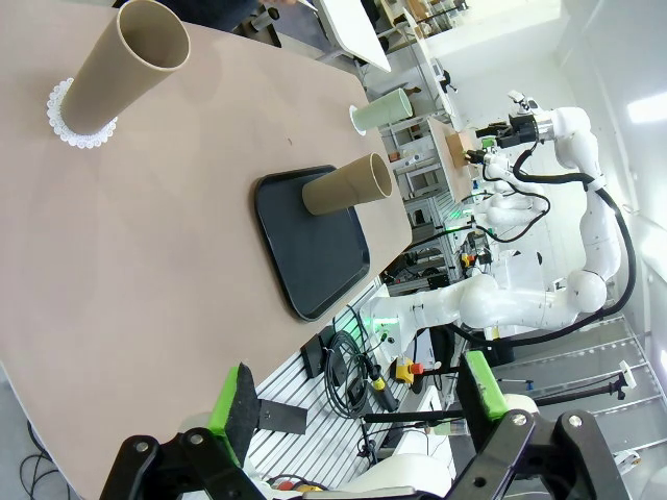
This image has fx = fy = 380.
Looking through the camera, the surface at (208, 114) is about 547mm away.
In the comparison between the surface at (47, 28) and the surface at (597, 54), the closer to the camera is the surface at (47, 28).
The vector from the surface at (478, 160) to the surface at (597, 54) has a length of 2432mm.
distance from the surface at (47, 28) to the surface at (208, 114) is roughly 294mm
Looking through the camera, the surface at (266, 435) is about 687mm away.
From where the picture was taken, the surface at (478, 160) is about 2499mm away.
